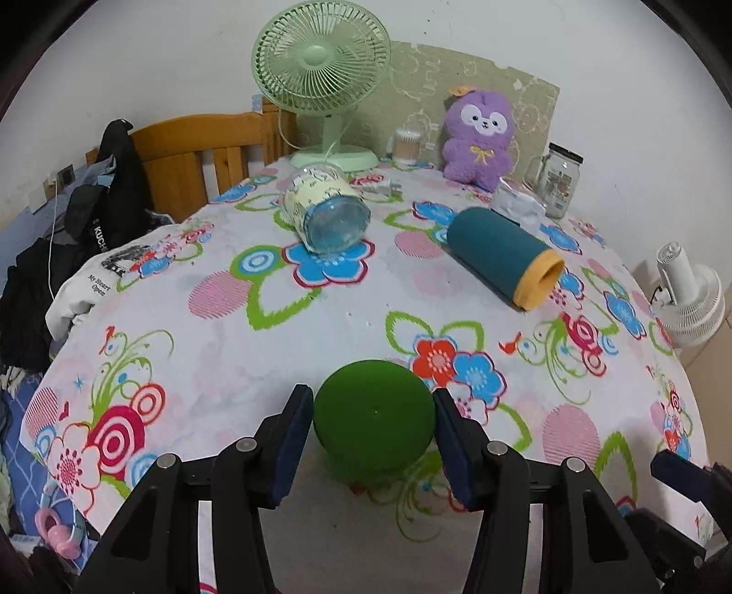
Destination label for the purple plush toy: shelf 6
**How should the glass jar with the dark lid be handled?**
Gently, with a secure grip.

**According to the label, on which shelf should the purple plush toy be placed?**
Shelf 6.

**Who's closer to the camera, the purple plush seen at 478,137 or the wooden chair seen at 197,156? Answer in a sentence.**
Between the purple plush seen at 478,137 and the wooden chair seen at 197,156, the one that comes first in depth is the purple plush.

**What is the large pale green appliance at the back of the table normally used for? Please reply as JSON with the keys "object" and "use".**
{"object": "electric fan", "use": "circulating air to cool people or a room"}

**Straight-line distance, the spot at pixel 331,274 to the purple plush seen at 478,137? Report lengths in inches. Answer in a sentence.**
The 3D distance between the spot at pixel 331,274 and the purple plush seen at 478,137 comes to 16.3 inches.

**How much farther than the spot at pixel 455,454 is the spot at pixel 482,114 from the camera? Report lengths in inches. Answer in a sentence.**
Subtracting the depth of the spot at pixel 455,454 from that of the spot at pixel 482,114 gives 12.3 inches.

**At what distance from the camera does the green cup seen at 374,427 appear? Report lengths in inches. Answer in a sentence.**
The green cup seen at 374,427 has a depth from the camera of 4.0 inches.

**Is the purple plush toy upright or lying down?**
The purple plush toy is upright.

